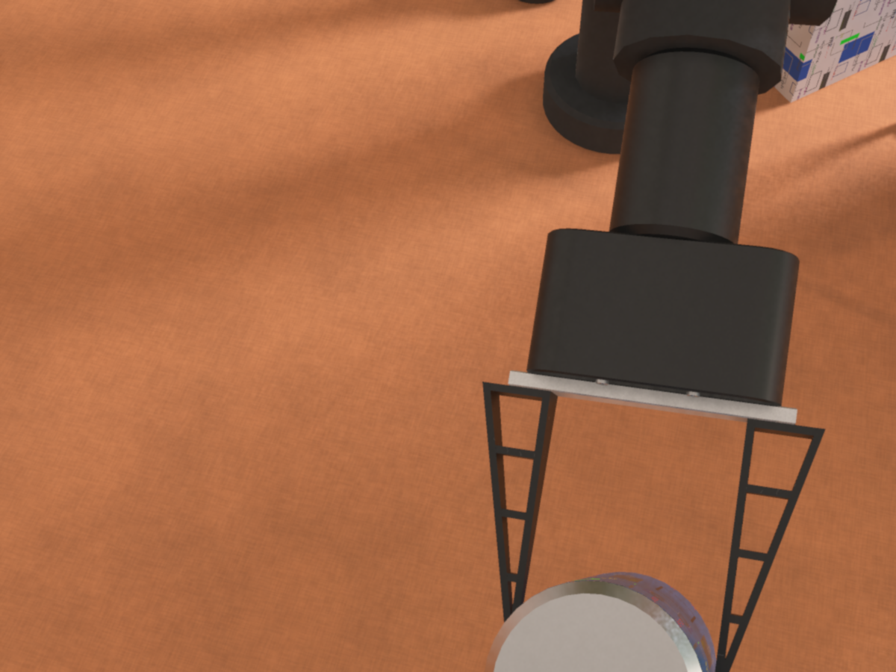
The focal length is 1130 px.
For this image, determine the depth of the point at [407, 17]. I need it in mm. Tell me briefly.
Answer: The point at [407, 17] sits about 971 millimetres away.
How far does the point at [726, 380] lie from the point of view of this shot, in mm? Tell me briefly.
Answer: The depth is 410 millimetres.
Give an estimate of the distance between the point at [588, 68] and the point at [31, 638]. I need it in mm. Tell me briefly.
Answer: The distance is about 549 millimetres.
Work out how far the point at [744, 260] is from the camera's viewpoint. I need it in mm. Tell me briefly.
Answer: About 415 millimetres from the camera.
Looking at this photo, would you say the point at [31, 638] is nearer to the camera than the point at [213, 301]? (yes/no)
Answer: Yes.
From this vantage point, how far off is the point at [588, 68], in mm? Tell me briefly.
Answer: Depth: 848 millimetres.
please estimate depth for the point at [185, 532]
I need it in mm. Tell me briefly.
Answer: Roughly 710 millimetres from the viewpoint.
